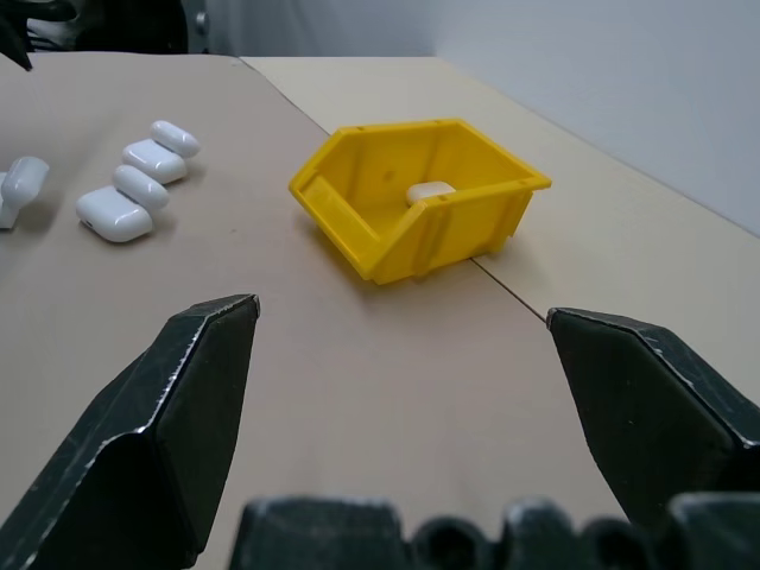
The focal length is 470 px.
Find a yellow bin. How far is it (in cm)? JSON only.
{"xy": [352, 187], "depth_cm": 38.7}
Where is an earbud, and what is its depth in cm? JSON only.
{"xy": [25, 178], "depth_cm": 29.8}
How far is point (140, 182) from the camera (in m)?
0.320
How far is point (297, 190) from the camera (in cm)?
35.5
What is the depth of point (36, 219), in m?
0.312
